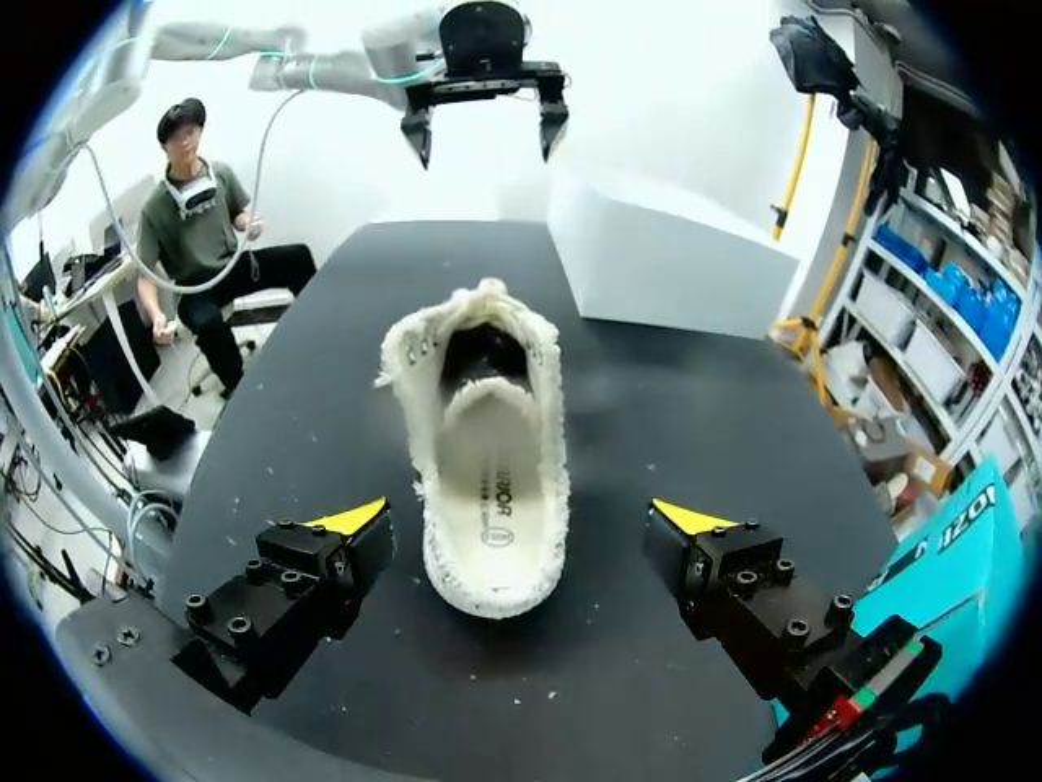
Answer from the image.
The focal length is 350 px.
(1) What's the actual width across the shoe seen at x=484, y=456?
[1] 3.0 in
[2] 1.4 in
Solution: 1
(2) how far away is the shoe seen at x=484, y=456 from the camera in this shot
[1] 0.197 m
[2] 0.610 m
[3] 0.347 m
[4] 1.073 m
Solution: 1
